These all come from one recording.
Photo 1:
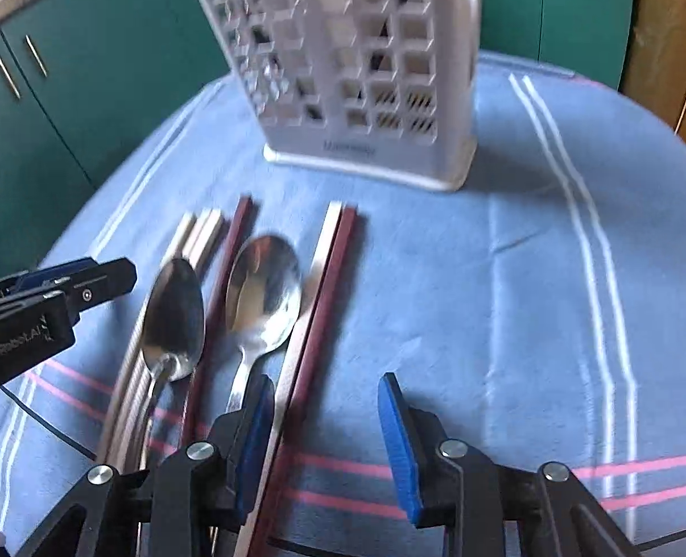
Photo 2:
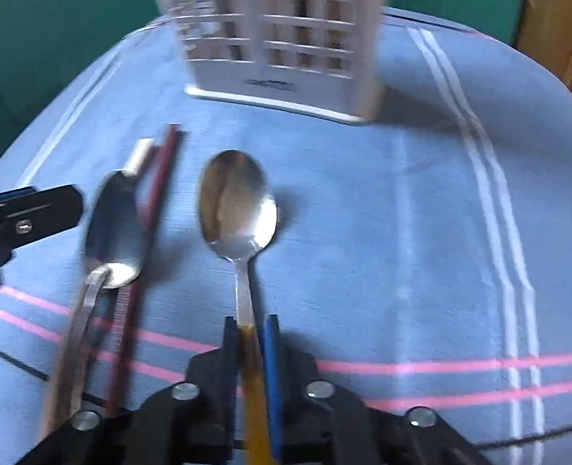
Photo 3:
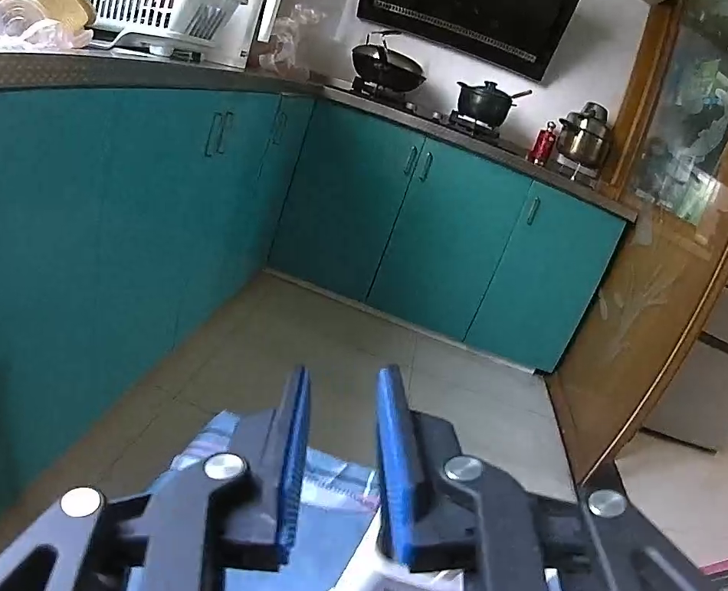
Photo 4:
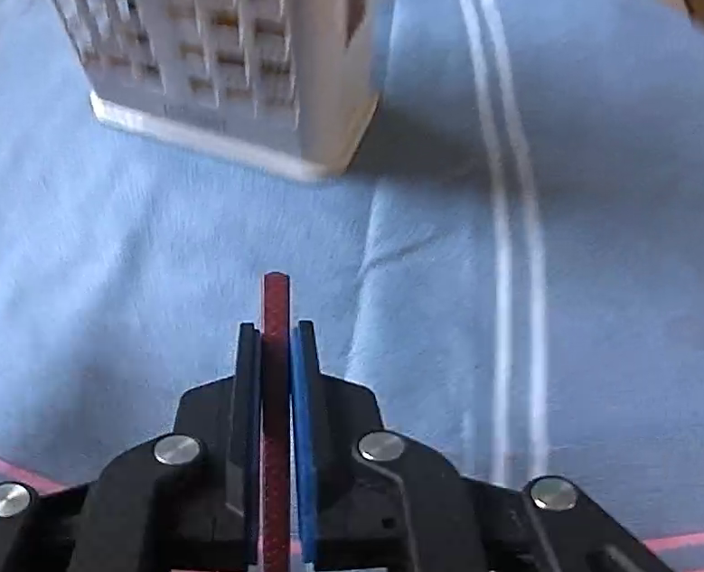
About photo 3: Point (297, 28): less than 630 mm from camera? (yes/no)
no
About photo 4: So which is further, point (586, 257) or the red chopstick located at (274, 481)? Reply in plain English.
Point (586, 257) sits farther back.
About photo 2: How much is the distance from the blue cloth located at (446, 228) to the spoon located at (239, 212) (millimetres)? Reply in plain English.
I get 102 mm.
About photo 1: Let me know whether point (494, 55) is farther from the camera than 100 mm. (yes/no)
yes
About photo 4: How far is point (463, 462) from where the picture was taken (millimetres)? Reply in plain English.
178 mm from the camera.
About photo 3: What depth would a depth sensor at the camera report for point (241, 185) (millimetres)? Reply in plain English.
The camera is 1265 mm from point (241, 185).
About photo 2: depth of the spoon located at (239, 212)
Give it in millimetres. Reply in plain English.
Depth: 149 mm.
